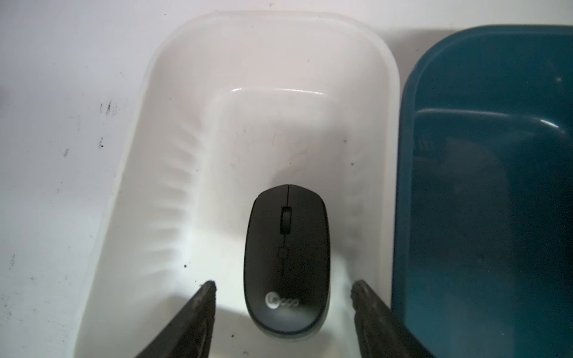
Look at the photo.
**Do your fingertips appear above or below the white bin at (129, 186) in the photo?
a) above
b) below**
b

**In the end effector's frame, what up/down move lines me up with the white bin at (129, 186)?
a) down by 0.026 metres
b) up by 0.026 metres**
b

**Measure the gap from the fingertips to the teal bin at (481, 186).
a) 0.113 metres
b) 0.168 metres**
b

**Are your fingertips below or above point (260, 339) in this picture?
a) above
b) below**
a

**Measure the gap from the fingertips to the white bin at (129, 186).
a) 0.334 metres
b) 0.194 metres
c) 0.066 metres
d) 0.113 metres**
d

